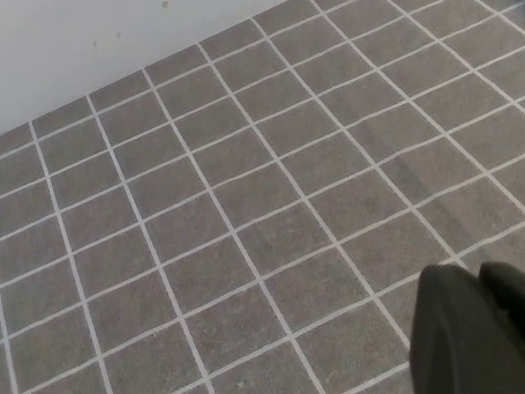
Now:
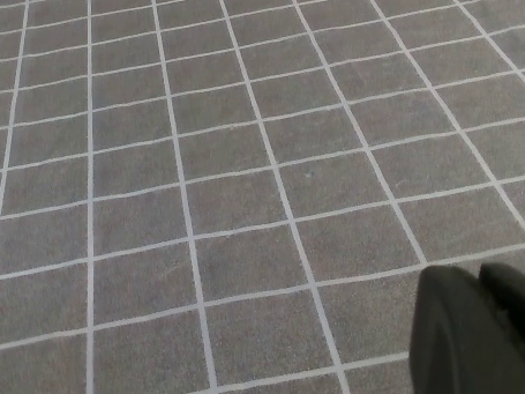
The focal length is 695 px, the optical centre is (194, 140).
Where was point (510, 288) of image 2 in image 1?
on the gripper
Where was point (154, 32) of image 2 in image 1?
[54, 215]
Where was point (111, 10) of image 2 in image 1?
[4, 194]
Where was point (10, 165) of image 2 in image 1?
out of view
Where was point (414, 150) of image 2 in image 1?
[336, 330]
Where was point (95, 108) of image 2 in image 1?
[10, 332]
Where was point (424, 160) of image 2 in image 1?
[347, 341]
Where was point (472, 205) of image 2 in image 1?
[402, 392]
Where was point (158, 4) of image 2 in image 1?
[51, 174]
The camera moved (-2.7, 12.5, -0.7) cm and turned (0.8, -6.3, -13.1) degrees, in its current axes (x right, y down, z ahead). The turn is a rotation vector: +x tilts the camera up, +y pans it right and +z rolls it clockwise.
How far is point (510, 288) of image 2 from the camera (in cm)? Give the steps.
Match in image 1: it moves with the camera, so can't triangulate
Depth by eye: about 10.0 cm
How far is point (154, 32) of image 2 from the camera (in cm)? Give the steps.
Match in image 1: (54, 215)
Lens distortion: small
Without the rotation = (54, 215) rotated by (-0.8, 6.3, 13.1) degrees = (117, 199)
Parallax in y = 199 - 32 = 167 px
Pixels from centre = 199 - 140 = 59 px
Depth = (focal length * move down - pixels from centre * move ahead) / parallax = (695 * 12.5 - 59 * (-0.7)) / 167 = (8687.5 - (-41.3)) / 167 = 8728.8 / 167 = 52.3 cm
